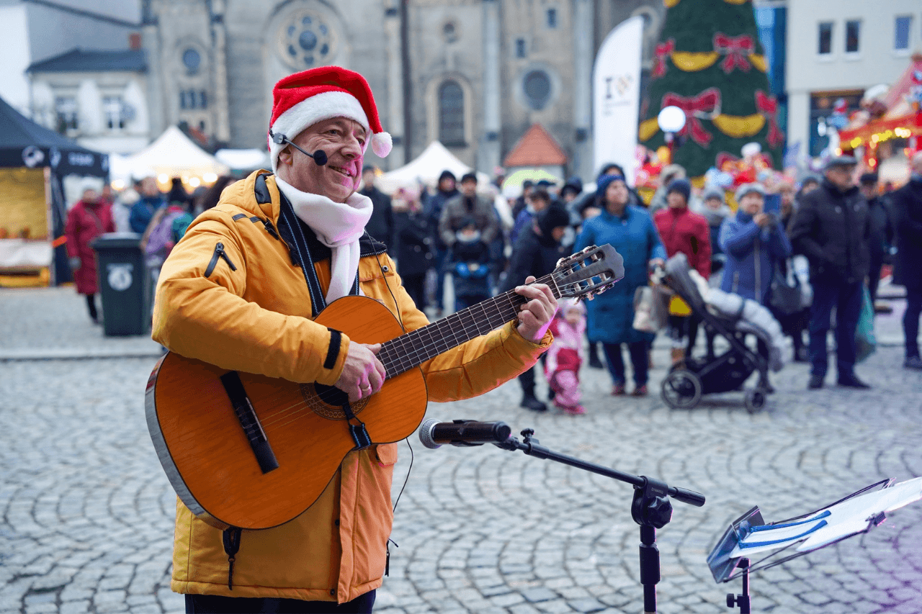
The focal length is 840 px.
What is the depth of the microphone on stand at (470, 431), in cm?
206.1
